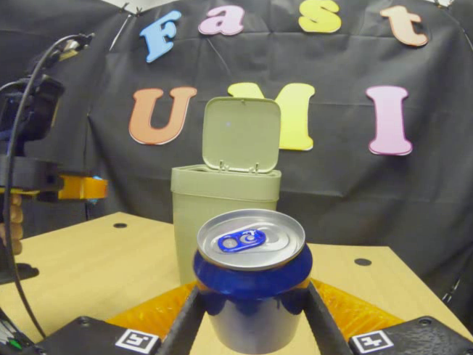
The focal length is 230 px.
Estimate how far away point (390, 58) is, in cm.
69.2
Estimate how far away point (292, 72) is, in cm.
83.0
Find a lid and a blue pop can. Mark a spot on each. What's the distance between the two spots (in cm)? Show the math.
Lid: pixel (240, 117), depth ≈ 54.7 cm
Blue pop can: pixel (252, 259), depth ≈ 9.6 cm
Difference in the image plane ≈ 21.8 cm
Depth difference = 54.7 − 9.6 = 45.1 cm
Straight-line distance = √(difference in the image plane² + depth difference²) = √(21.8² + 45.1²) = 50.1 cm
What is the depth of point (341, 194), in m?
0.799
